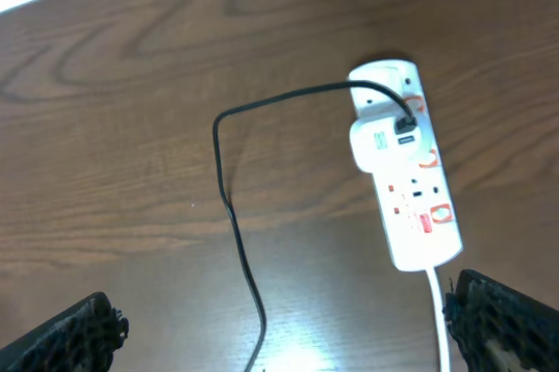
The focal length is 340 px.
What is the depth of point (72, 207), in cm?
41.8
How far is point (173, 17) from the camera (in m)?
0.396
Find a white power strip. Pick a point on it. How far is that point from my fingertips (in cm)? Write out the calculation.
Where the fingertips would meet: at (270, 309), depth ≈ 9.5 cm
White power strip: at (397, 155), depth ≈ 29.6 cm
Ahead = object depth − fingertip depth = 29.6 − 9.5 = 20.1 cm
Right of the fingertips ≈ 11.1 cm
Down from the fingertips ≈ -6.1 cm
Straight-line distance = √(ahead² + right² + down²) = √(20.1² + 11.1² + (-6.1)²) = 23.8 cm
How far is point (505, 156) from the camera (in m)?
0.333
